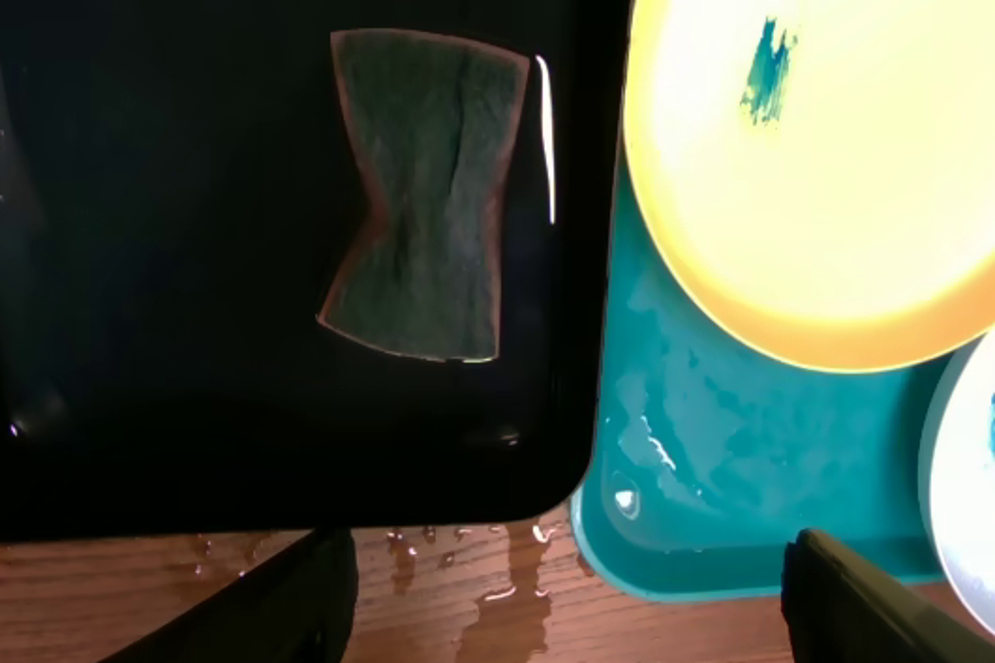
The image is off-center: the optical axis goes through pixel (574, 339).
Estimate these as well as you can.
(1) vector from the fingertips to the green sponge, camera axes (x forward, y left, z up), in inches?
Solution: (2.6, 1.5, 4.0)
